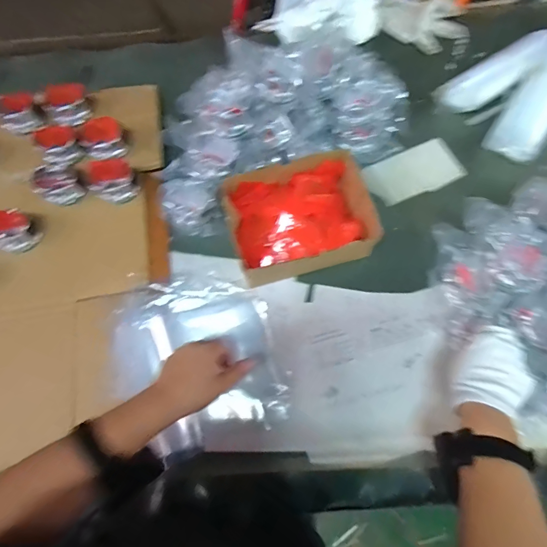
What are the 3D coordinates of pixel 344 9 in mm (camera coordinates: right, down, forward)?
(130, -485, 670)

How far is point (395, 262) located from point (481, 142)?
279mm

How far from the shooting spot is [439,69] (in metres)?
0.686

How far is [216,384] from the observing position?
0.438m

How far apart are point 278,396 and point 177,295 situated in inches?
8.50

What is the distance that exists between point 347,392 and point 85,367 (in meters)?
0.389

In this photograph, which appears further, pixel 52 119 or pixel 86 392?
pixel 52 119

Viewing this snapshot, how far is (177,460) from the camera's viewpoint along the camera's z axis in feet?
1.631

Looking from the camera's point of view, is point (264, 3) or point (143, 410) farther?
point (264, 3)

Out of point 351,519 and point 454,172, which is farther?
point 351,519

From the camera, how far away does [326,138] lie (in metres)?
0.601

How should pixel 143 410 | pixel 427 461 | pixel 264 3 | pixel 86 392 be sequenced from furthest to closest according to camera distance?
pixel 264 3 → pixel 86 392 → pixel 427 461 → pixel 143 410

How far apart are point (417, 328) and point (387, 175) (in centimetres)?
27.8

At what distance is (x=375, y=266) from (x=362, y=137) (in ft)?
0.707

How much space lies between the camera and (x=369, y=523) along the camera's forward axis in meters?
1.133

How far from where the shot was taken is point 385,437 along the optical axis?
496 millimetres

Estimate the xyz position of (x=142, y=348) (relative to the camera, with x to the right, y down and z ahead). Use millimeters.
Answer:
(-194, 111, 538)

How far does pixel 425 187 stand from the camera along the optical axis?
64.7 centimetres

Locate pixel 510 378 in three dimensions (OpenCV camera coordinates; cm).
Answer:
(26.4, 11.7, 40.6)

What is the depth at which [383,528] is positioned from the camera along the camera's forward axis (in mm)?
1140

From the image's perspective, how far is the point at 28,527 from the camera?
0.993 feet

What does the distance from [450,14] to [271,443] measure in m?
0.826

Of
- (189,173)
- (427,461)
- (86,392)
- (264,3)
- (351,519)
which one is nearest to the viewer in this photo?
(427,461)
